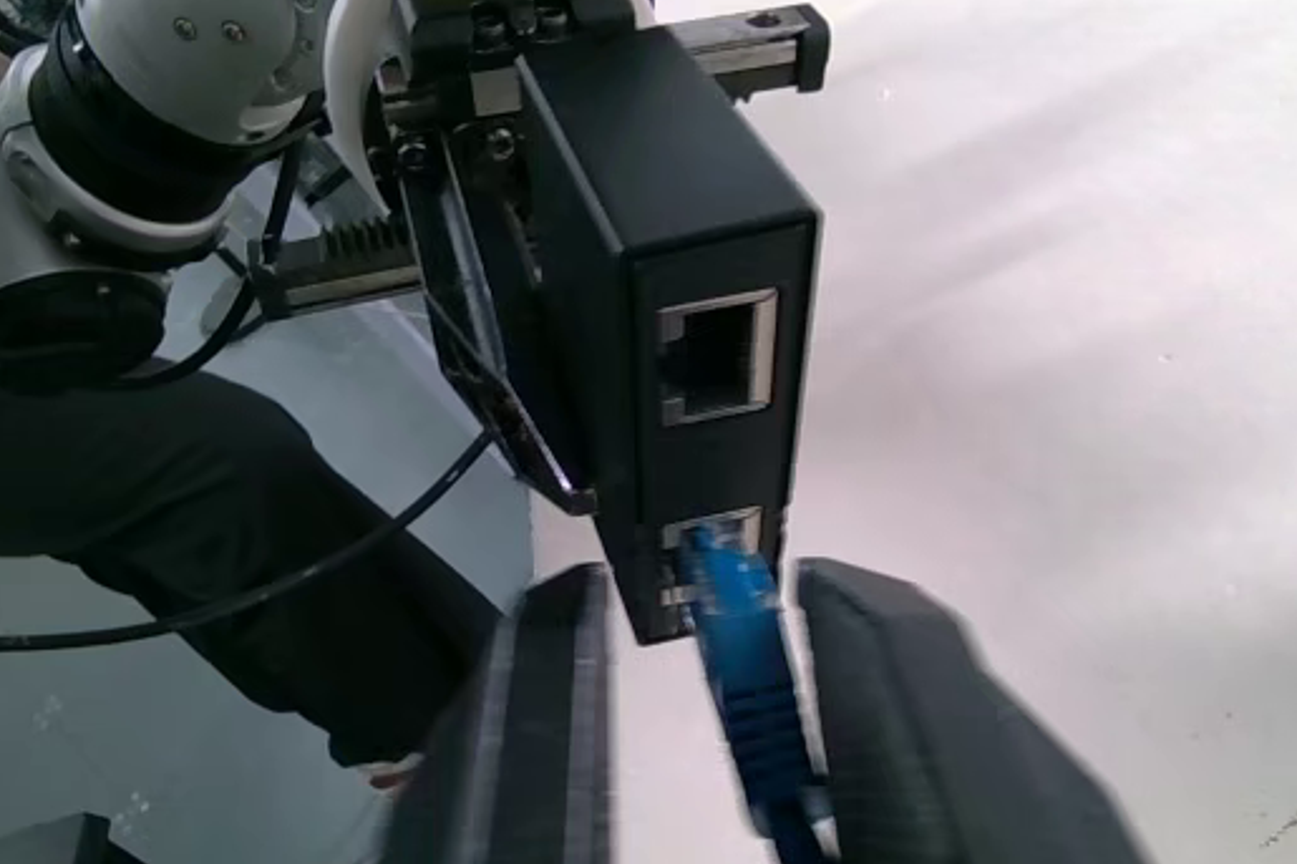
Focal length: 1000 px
Give me a length estimate for the small black box.
A: 9.1 centimeters B: 26.2 centimeters C: 5.4 centimeters D: 15.5 centimeters
C
